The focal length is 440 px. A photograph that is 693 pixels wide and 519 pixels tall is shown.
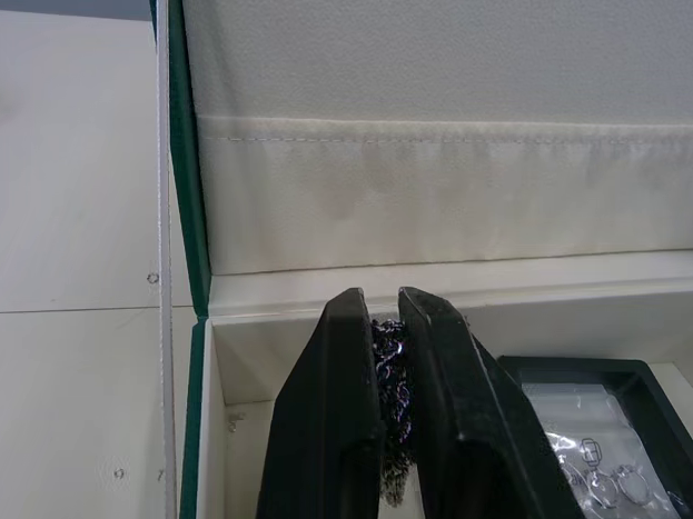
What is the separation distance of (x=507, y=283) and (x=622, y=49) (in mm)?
86

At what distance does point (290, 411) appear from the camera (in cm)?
6.3

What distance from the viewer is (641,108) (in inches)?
6.10

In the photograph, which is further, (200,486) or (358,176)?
(358,176)

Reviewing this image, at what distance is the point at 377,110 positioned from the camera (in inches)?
5.36

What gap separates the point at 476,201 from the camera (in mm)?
158

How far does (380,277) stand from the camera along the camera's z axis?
0.160m

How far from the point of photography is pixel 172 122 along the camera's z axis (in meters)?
0.113

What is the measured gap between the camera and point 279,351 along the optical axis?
14.9 cm

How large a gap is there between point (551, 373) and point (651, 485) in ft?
0.162

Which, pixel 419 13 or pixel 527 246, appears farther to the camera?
pixel 527 246

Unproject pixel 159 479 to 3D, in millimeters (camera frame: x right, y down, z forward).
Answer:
(-68, 81, 159)

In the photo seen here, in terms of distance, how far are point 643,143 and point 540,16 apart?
6.7cm

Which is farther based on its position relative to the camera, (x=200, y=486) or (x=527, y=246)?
(x=527, y=246)

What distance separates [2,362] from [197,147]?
0.140 m

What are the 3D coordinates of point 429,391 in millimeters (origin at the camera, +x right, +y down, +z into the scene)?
(13, 20, 66)

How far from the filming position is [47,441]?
16.3 centimetres

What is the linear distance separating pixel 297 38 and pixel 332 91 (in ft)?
0.057

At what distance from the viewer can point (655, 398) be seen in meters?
0.173

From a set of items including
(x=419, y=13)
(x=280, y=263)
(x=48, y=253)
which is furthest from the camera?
(x=48, y=253)

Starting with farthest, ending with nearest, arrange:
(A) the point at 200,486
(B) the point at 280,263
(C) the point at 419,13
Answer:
(B) the point at 280,263, (C) the point at 419,13, (A) the point at 200,486

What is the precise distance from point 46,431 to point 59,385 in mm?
20

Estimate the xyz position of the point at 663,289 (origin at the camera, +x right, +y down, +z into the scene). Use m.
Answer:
(0.124, 0.012, 0.170)
